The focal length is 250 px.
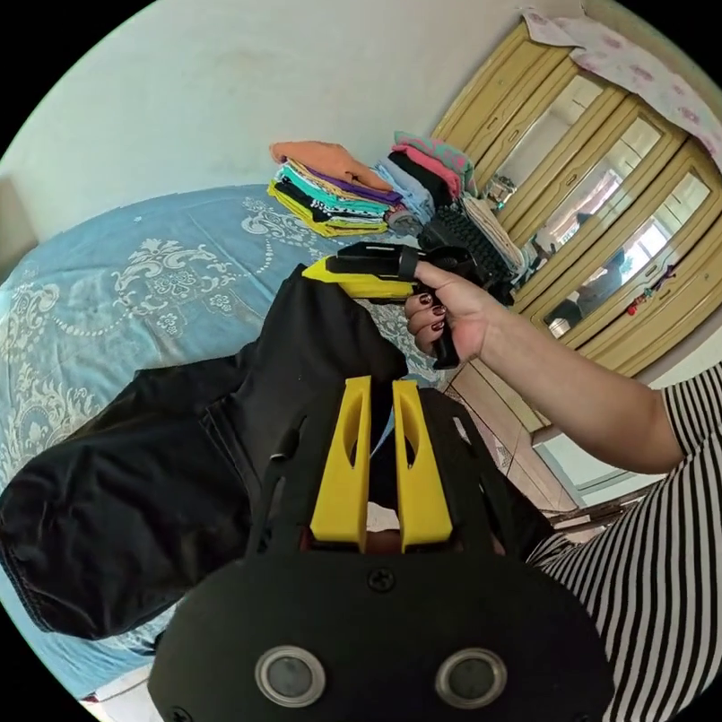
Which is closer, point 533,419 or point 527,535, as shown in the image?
point 527,535

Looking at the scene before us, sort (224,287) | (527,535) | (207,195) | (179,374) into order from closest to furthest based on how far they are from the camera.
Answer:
(527,535), (179,374), (224,287), (207,195)

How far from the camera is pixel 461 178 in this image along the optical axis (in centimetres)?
116.6

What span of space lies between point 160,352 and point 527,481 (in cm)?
237.5

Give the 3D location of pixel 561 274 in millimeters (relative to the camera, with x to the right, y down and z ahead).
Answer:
(1376, -656, 1369)

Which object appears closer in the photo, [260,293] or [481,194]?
[260,293]

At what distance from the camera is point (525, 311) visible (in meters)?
1.635

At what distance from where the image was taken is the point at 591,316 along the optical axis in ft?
4.306

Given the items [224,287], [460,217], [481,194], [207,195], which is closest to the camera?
[224,287]

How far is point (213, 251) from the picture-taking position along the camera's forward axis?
2.277 feet

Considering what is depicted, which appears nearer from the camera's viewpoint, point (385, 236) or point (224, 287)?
point (224, 287)

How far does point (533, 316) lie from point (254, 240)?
6.028 feet

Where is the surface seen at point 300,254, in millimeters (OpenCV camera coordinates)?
(-217, -376, 844)

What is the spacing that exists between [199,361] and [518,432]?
2357mm

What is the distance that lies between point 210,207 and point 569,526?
87.64 inches

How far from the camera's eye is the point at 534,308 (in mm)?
1598

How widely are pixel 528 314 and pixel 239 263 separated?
185.4 cm

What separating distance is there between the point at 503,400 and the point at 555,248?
1364 millimetres

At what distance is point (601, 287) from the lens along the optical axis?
4.090 ft

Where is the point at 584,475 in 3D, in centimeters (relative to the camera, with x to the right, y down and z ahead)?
(208.8, 102.2, 160.5)

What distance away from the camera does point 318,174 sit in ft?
3.016

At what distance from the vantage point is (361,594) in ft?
0.129

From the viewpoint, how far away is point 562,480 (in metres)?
1.783
